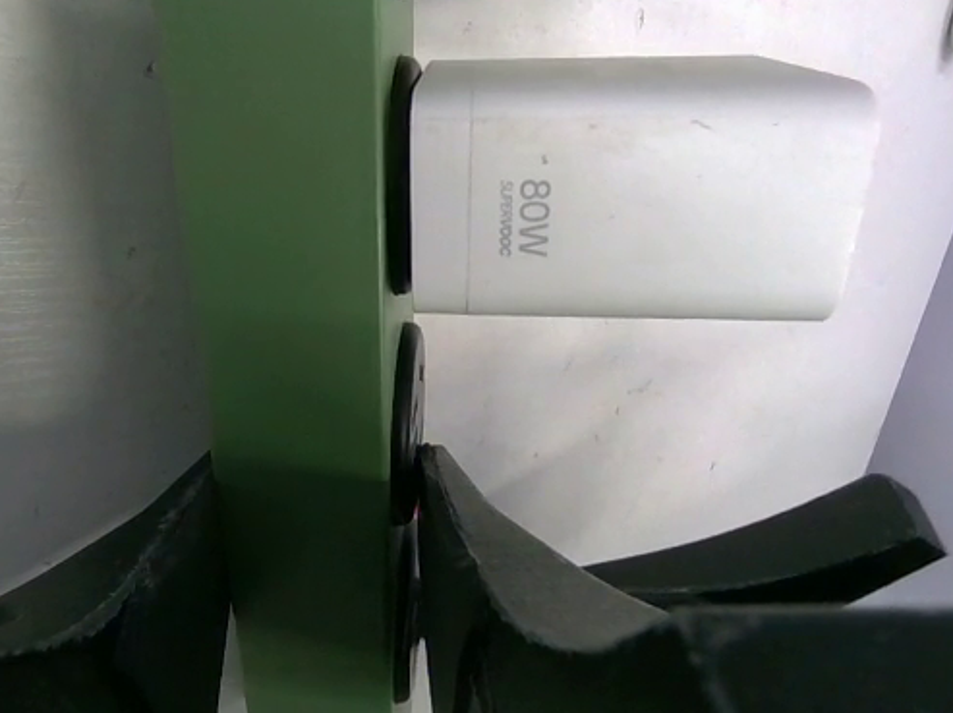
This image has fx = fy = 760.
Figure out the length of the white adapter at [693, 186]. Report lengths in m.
I'd put the white adapter at [693, 186] at 0.062 meters.
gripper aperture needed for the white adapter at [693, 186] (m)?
Best guess: 0.037 meters.
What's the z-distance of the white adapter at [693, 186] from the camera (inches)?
About 4.0 inches from the camera.
